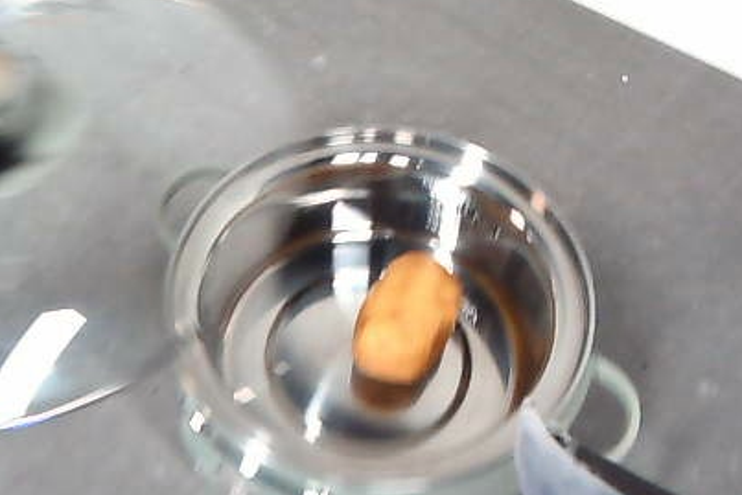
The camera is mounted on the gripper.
State whether the lid lies to the right or left of the potato as seen in the image.
Options: left | right
left

Is the potato under 90 millimeters across?
Options: Yes | No
Yes

In the image, to move the potato to the lid, is the direction down or up?
Options: up | down
up

